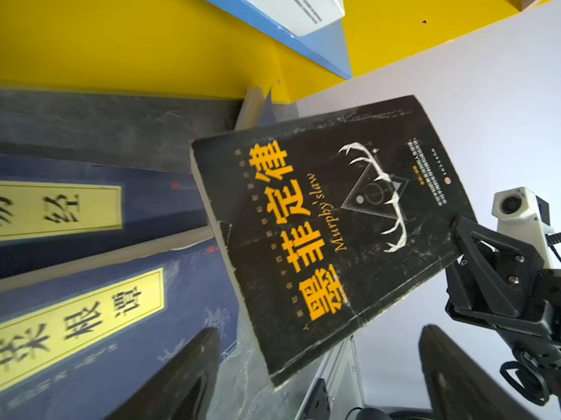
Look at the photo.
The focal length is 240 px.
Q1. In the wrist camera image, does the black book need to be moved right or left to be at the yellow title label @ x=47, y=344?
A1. Left.

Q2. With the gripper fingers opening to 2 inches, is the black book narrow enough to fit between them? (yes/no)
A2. No.

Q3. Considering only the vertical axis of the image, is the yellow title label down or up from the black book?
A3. Down.

